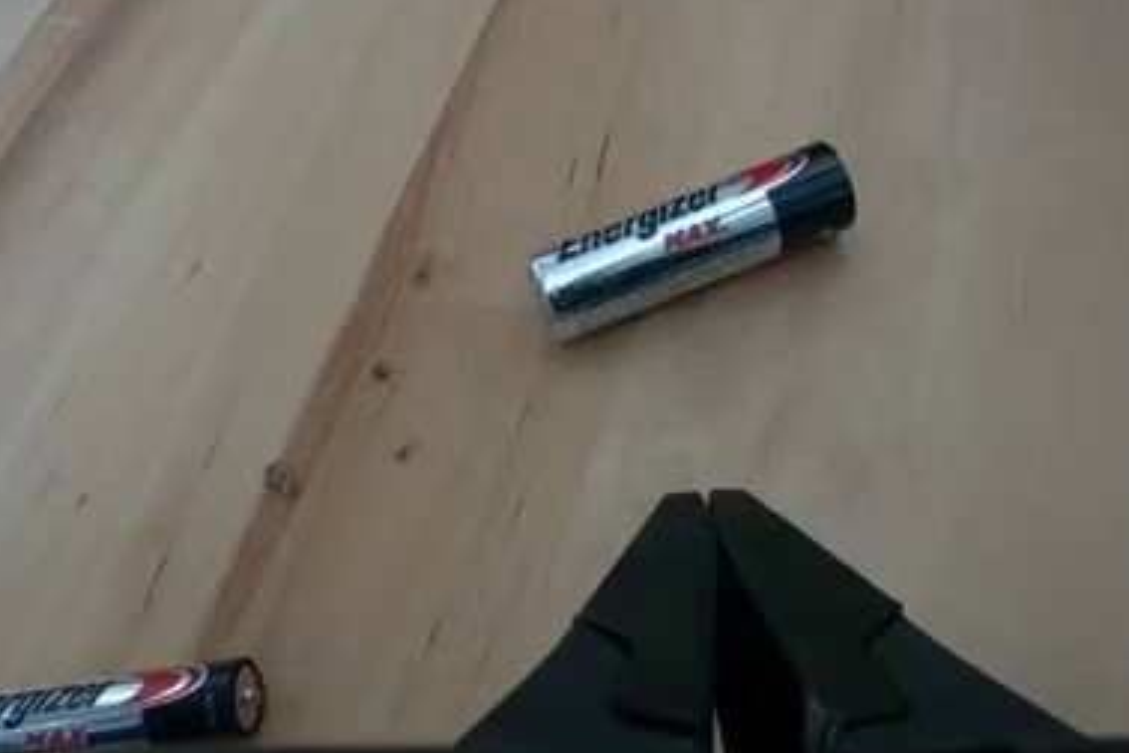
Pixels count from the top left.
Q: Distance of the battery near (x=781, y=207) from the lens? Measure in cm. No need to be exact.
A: Depth: 14cm.
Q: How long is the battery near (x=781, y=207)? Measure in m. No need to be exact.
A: Roughly 0.05m.
